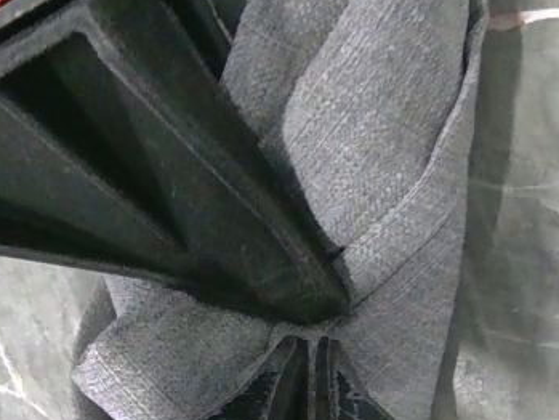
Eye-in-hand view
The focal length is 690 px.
How far is the spot at pixel (263,52) from where the picture was taken in cm? Format: JSON
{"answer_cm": 13.3}
Quick one: depth of the spot at pixel (372,52) in cm? Format: JSON
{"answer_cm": 12.4}
How far is the spot at pixel (173,50) from where the picture was taken in cm? Format: JSON
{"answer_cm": 11.9}
Which has more distance from the camera: the spot at pixel (117,47) or the spot at pixel (263,36)? Format: JSON
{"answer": "spot at pixel (263,36)"}
How far off is the spot at pixel (68,287) from whoever took this picture in cm? Format: JSON
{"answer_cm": 22.5}
How much is the distance from the spot at pixel (68,287) to the spot at pixel (117,47) in cm? Format: JSON
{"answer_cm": 13.4}
